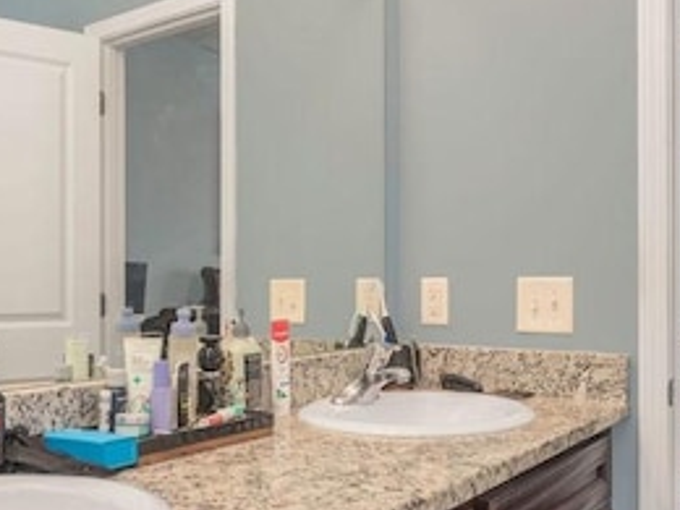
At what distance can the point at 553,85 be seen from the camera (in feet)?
5.86

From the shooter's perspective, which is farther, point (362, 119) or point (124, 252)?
point (362, 119)

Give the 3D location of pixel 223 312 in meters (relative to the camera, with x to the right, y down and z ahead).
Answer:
(-0.24, 0.12, 1.56)

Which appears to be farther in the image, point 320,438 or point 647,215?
point 647,215

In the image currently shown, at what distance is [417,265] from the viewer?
77.6 inches

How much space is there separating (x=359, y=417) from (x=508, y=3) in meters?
1.02

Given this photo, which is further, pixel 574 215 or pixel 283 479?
pixel 574 215

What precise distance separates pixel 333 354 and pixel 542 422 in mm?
525

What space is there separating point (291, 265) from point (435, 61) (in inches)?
25.4

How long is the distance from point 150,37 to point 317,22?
55 cm

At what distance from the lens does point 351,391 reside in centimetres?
162

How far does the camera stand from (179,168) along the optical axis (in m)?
1.50

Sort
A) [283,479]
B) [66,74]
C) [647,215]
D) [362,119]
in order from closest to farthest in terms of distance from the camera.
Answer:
[283,479] → [66,74] → [647,215] → [362,119]

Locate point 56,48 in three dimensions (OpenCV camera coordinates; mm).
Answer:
(-459, -330, 1242)

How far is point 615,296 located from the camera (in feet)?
5.54

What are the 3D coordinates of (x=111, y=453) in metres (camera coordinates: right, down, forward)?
(-0.32, 0.27, 1.03)

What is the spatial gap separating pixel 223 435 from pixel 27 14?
2.39 ft

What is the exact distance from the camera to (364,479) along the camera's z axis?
103 centimetres

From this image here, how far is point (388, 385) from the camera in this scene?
1821 millimetres

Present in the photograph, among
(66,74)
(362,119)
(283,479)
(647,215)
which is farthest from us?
(362,119)

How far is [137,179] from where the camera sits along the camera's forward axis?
4.54ft

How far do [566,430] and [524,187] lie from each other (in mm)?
641

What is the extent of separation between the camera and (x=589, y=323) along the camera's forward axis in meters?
1.72
